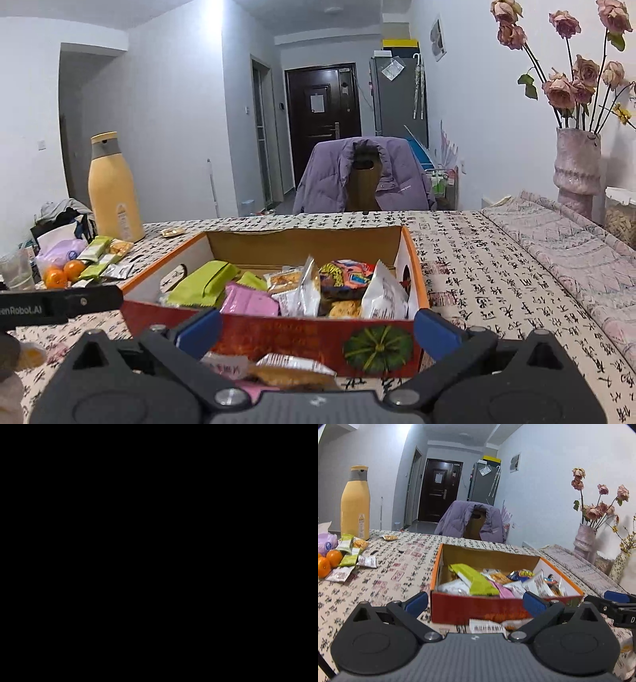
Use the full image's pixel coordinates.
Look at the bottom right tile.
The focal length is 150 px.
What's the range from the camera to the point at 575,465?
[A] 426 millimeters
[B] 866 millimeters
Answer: [B]
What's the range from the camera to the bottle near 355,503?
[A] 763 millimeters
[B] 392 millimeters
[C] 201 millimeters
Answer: [B]
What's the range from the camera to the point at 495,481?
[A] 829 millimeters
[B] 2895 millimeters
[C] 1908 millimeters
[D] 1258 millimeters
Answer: [B]
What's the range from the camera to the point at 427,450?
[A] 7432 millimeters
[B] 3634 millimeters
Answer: [B]
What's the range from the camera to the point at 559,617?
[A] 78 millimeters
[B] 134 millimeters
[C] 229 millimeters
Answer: [A]
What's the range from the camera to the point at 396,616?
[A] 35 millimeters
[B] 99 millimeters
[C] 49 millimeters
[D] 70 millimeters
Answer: [D]
